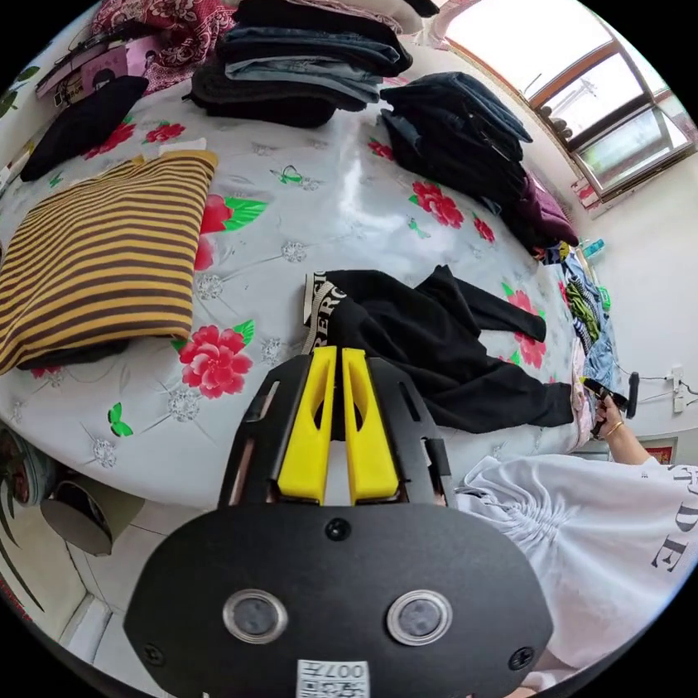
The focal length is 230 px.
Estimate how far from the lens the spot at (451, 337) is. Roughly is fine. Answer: 15 in
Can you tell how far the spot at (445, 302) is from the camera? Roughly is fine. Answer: 15 in
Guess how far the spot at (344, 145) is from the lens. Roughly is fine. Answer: 18 in
